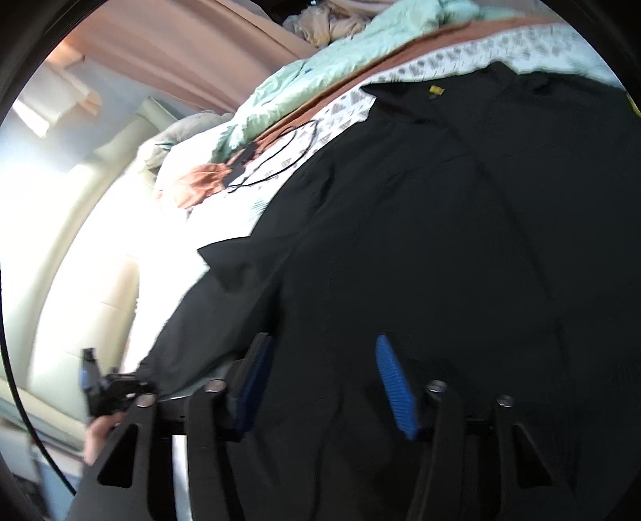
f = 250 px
**Question:** How far back from the lens is the point at (409,190)?
[A] 10 centimeters [B] 5 centimeters [C] 20 centimeters [D] 40 centimeters
**Answer:** [C]

**Question:** What depth does the camera see the point at (265,228) at?
[A] 32 centimeters [B] 17 centimeters
**Answer:** [A]

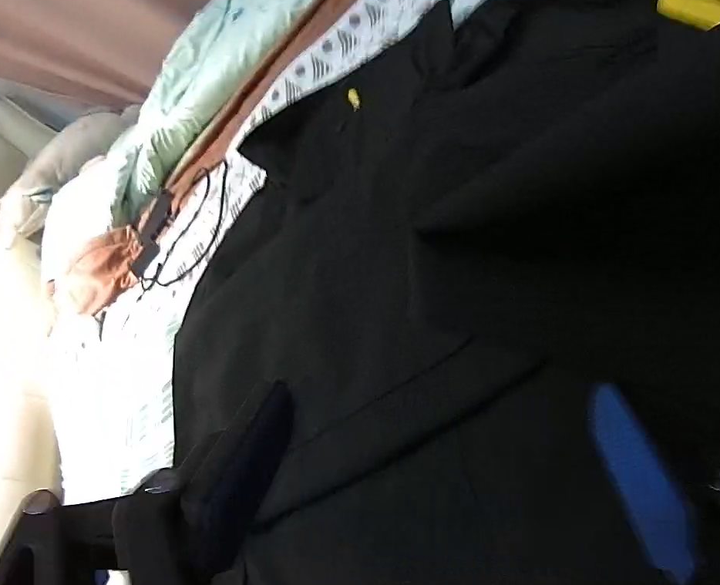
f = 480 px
**Question:** How far back from the lens is the point at (529,494)?
[A] 3 centimeters [B] 16 centimeters [C] 5 centimeters [D] 9 centimeters
**Answer:** [B]

**Question:** What depth does the camera see the point at (62,117) at?
[A] 64 centimeters [B] 94 centimeters [C] 201 centimeters [D] 137 centimeters
**Answer:** [D]

